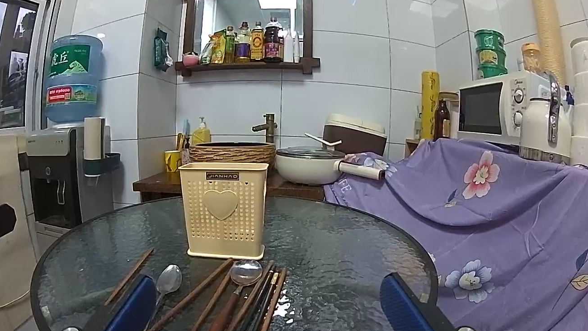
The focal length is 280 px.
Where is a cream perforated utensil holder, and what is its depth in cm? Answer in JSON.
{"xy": [222, 195], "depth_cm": 44.1}
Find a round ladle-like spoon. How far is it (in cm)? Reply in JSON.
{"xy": [245, 272], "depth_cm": 39.1}
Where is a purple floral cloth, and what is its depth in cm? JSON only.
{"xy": [496, 211], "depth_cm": 54.2}
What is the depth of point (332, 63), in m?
1.343
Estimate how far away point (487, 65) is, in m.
0.760
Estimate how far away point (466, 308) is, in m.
0.510
